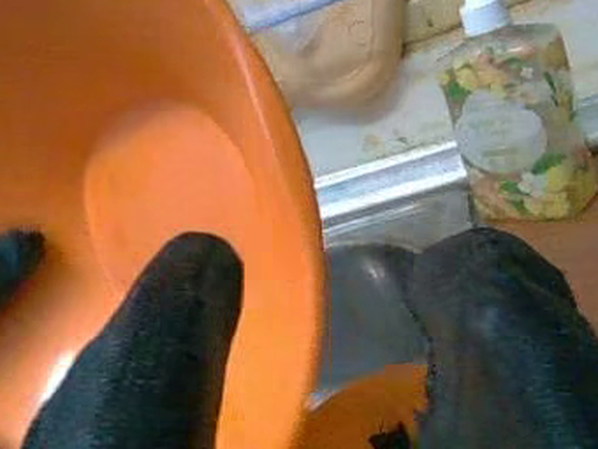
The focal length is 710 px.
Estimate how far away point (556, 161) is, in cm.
44.7
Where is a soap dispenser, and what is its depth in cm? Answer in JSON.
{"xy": [505, 80], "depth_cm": 44.2}
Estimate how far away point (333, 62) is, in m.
0.583
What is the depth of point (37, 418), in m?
0.067
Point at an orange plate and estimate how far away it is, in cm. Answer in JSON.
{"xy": [90, 103], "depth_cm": 28.9}
